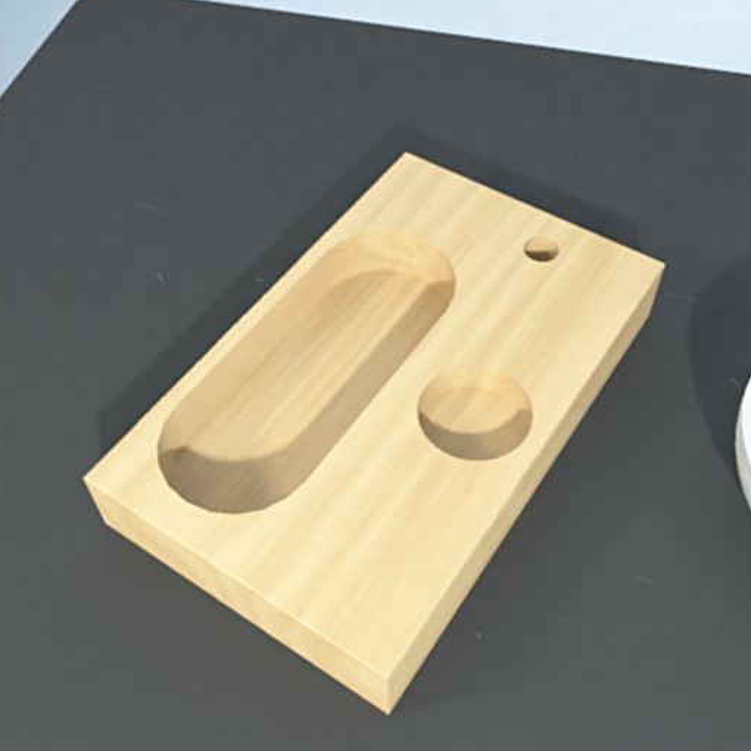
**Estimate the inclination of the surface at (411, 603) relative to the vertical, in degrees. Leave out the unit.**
90

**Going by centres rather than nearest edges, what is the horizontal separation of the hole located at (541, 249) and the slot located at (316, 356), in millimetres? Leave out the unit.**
91

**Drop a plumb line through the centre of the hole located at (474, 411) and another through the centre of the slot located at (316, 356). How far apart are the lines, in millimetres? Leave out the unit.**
55

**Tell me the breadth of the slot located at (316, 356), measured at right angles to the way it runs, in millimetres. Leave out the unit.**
50

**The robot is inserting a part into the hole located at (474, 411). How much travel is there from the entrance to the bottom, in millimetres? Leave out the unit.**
12

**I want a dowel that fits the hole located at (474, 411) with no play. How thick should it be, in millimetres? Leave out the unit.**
36

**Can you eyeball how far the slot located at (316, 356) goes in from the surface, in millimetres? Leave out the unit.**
21

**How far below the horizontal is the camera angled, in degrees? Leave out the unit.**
53

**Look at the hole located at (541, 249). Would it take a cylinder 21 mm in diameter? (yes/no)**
No

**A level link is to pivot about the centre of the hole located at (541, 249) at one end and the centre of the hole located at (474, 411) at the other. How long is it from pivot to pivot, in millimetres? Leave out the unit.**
75

